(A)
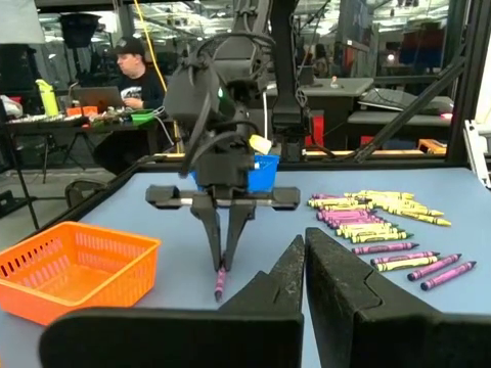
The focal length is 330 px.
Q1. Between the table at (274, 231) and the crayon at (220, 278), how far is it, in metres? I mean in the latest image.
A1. 0.140 m

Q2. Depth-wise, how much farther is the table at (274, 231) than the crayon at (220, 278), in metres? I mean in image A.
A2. 0.115 m

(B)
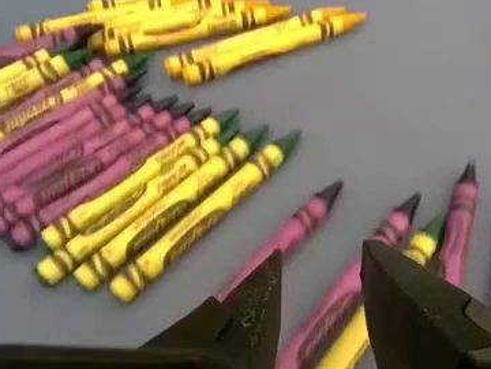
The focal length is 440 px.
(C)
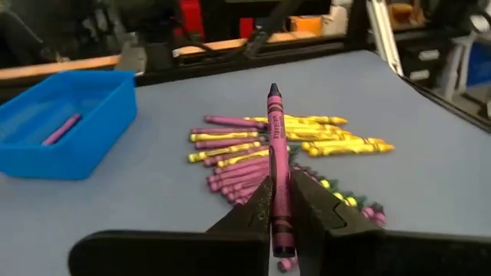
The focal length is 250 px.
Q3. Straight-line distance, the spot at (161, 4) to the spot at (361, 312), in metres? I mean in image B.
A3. 0.178 m

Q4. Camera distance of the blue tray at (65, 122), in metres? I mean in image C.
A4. 0.327 m

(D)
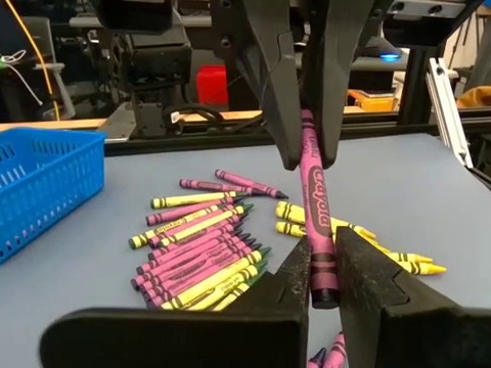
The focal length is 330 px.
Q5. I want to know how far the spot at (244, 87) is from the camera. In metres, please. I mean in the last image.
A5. 0.767 m

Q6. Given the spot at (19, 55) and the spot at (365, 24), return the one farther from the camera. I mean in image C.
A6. the spot at (19, 55)

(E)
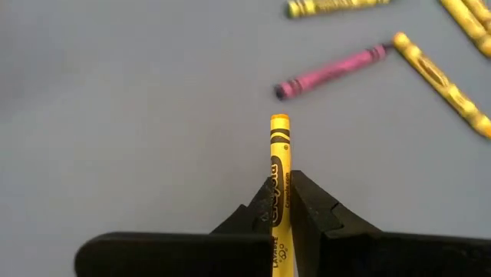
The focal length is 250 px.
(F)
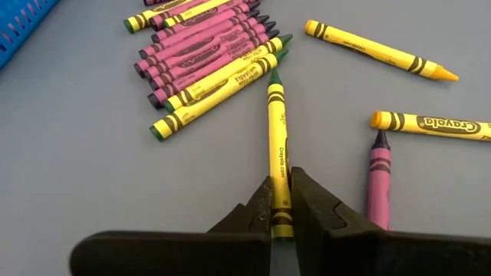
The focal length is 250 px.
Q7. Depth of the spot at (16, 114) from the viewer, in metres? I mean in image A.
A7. 2.239 m

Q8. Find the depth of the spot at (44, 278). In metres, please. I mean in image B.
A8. 0.154 m

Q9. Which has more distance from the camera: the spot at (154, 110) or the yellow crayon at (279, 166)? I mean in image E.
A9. the spot at (154, 110)

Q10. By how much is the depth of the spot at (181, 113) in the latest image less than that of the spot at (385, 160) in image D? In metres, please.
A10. 0.266 m

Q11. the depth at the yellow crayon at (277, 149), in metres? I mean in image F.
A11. 0.110 m

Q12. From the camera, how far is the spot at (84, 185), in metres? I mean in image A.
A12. 0.659 m

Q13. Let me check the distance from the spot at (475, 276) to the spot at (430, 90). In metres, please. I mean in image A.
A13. 0.445 m

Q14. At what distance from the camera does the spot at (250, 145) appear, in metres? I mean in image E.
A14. 0.141 m

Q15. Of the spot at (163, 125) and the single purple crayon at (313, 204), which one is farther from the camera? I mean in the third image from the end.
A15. the spot at (163, 125)

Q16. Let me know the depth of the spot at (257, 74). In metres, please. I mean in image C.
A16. 0.418 m

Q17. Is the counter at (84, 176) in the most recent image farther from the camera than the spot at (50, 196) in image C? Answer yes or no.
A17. no

